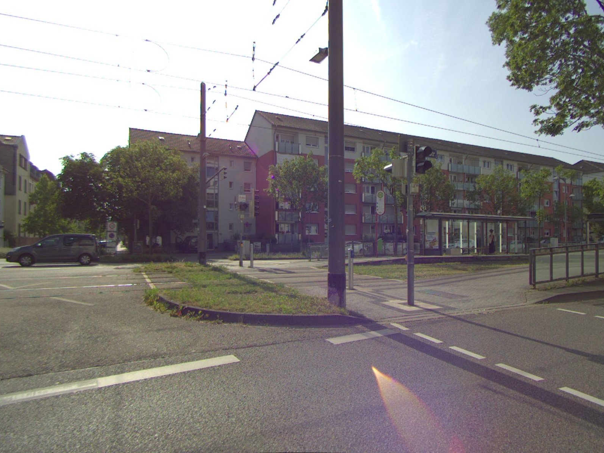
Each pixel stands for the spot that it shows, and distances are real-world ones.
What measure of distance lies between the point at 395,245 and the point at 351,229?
26709mm

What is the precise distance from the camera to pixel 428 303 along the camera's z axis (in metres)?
7.92

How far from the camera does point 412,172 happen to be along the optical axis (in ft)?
24.4

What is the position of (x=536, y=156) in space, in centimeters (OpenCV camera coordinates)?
(4231, -1215, 6696)

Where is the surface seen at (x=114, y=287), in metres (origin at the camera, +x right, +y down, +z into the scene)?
(-5.07, 1.58, 10.04)

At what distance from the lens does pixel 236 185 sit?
47.7 m

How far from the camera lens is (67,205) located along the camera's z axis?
32.9m

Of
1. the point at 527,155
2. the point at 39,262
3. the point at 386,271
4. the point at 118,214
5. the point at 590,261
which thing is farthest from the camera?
the point at 527,155

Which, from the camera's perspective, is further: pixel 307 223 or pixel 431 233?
pixel 307 223

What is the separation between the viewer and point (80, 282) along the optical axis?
37.1 feet

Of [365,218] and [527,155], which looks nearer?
[365,218]

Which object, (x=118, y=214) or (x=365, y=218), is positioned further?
(x=365, y=218)

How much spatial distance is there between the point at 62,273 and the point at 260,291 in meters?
10.4

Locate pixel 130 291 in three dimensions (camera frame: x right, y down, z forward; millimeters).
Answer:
(-4277, 1565, 9240)

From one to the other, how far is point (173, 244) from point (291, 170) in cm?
2093

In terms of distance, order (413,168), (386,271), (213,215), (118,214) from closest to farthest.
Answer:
(413,168) < (386,271) < (118,214) < (213,215)

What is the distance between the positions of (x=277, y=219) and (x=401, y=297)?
3734 centimetres

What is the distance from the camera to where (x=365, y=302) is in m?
7.81

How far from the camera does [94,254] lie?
21594 millimetres

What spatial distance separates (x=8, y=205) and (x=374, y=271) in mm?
59595

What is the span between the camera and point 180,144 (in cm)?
4477

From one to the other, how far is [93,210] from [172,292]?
30.5 metres

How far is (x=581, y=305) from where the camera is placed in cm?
797
